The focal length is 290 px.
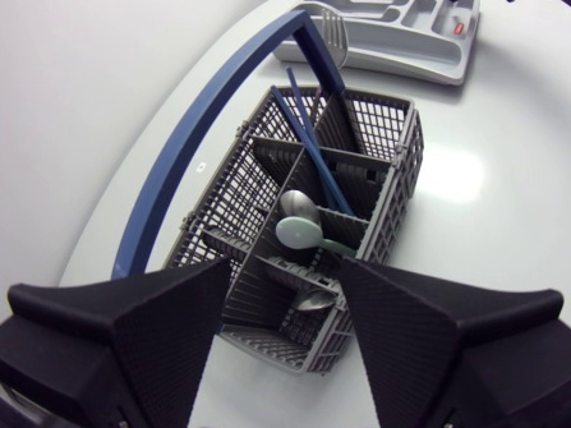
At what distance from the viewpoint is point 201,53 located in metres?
0.661

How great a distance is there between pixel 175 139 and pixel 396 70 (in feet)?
1.158

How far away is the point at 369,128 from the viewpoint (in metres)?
0.269

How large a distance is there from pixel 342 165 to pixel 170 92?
583 mm

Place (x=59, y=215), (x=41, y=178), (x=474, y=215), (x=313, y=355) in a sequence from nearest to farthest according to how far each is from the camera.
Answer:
(x=313, y=355) < (x=474, y=215) < (x=41, y=178) < (x=59, y=215)

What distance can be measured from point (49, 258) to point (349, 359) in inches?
24.98

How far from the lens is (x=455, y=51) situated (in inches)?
12.64

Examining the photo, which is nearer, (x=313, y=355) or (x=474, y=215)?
(x=313, y=355)

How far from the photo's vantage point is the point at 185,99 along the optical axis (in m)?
0.573

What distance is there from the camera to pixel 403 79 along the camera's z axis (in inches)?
14.31

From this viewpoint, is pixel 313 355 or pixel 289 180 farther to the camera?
pixel 289 180

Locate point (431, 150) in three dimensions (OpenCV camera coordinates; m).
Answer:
(0.172, -0.073, 0.305)

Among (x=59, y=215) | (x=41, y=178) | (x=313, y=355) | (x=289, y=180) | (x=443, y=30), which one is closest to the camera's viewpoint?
(x=313, y=355)

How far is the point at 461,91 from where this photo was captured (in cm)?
31.6

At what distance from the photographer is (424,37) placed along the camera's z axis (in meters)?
0.337

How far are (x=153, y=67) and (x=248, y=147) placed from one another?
49.3 cm

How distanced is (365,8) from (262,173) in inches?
17.57

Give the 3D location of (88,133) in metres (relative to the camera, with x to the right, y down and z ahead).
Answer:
(-0.422, -0.163, 0.499)

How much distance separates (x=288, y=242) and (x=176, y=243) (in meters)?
0.109

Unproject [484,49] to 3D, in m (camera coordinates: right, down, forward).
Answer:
(0.322, -0.255, 0.325)

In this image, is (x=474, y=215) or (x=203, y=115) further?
(x=474, y=215)

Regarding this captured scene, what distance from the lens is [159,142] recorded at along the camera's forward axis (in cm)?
54.0

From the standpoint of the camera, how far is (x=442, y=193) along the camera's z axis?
280 millimetres
